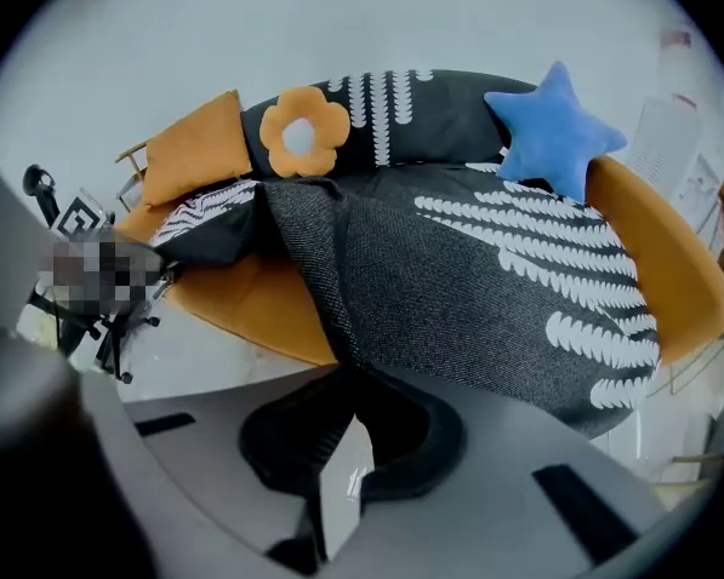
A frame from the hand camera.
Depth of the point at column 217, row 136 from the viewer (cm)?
Somewhere near 43.0 cm.

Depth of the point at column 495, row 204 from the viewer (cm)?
Somewhere near 27.9 cm.

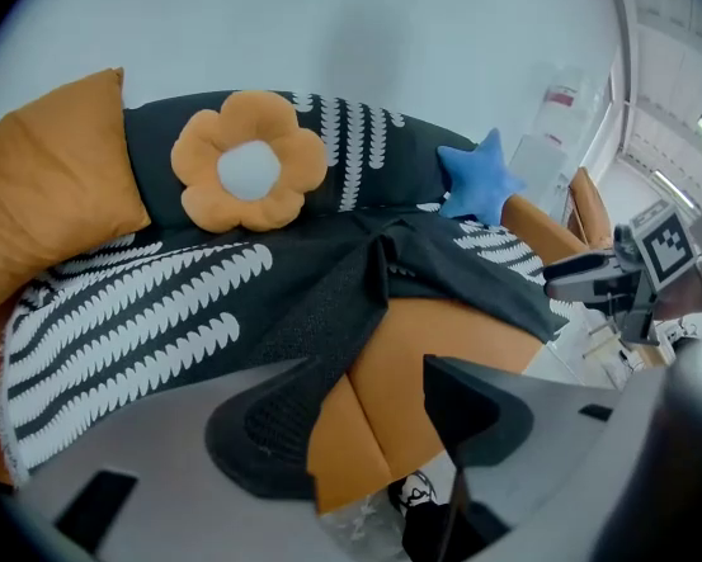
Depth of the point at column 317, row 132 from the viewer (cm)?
Somewhere near 35.9 cm.

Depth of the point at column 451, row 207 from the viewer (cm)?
Somewhere near 56.0 cm.

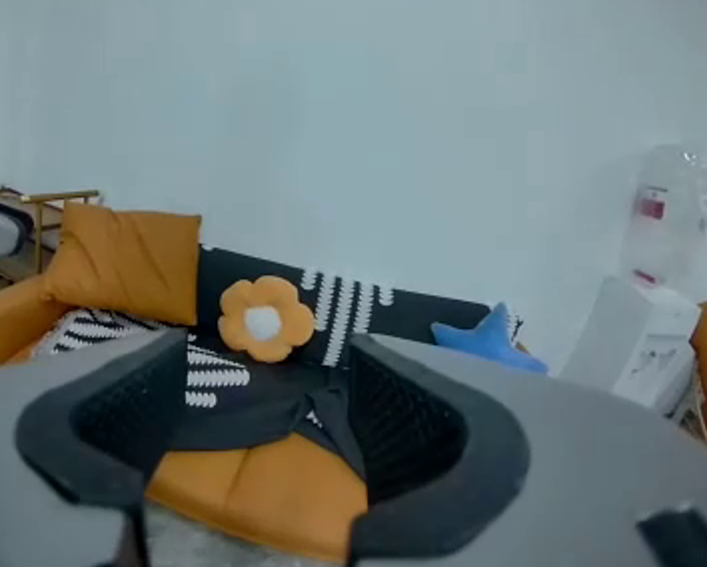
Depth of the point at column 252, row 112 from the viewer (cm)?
Somewhere near 83.0 cm.

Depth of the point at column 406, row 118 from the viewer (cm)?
Somewhere near 83.9 cm.

